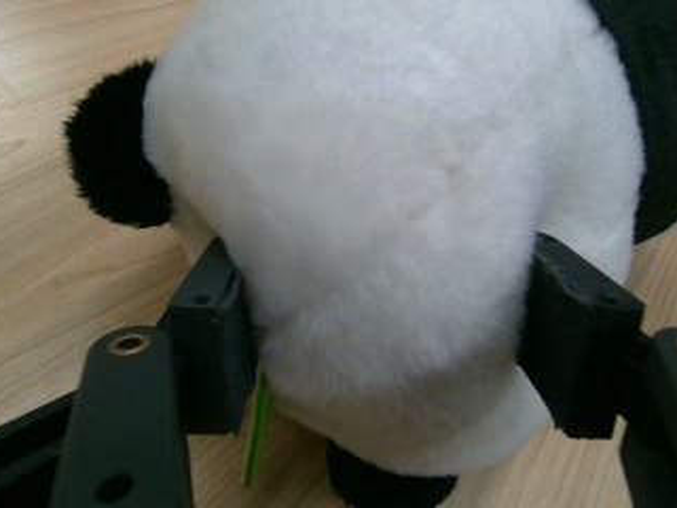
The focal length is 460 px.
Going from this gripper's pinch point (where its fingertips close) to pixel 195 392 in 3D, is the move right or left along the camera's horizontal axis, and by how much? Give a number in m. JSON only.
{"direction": "left", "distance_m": 0.033}

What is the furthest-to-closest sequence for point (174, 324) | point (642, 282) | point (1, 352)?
point (642, 282) → point (1, 352) → point (174, 324)

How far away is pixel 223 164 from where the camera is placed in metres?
0.093

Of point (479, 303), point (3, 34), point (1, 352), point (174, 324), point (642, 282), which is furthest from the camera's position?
point (642, 282)

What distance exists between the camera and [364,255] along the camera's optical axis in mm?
91

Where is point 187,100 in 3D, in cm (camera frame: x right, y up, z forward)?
(-2.9, 2.9, 8.7)

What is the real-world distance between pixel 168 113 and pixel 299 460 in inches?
4.00

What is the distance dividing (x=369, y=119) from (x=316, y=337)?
0.046 metres

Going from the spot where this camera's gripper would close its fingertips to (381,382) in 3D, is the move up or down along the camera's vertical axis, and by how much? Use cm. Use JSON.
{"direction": "down", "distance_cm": 2.5}

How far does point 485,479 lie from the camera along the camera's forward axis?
0.147m

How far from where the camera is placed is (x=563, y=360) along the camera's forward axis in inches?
2.91

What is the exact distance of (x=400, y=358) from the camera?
96 mm

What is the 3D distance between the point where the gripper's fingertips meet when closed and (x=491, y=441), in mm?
53

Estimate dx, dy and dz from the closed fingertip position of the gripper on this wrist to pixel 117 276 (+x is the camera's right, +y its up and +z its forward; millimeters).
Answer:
(-81, -5, 37)

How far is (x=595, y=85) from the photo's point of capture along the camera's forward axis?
103 millimetres

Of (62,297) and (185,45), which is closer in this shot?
(185,45)

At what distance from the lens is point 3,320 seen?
131 mm

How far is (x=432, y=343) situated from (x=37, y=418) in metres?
0.070

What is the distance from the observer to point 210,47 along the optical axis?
89mm

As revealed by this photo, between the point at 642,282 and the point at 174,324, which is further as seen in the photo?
the point at 642,282

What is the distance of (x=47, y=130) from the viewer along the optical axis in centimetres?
17.2

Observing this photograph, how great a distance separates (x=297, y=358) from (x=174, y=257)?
0.085 m

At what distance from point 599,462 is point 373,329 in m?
0.124

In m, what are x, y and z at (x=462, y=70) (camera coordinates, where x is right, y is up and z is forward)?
(0.024, 0.035, 0.087)

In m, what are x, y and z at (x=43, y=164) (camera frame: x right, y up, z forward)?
(-0.106, 0.032, 0.164)

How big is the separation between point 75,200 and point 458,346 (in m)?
0.138

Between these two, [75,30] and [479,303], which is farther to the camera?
[75,30]
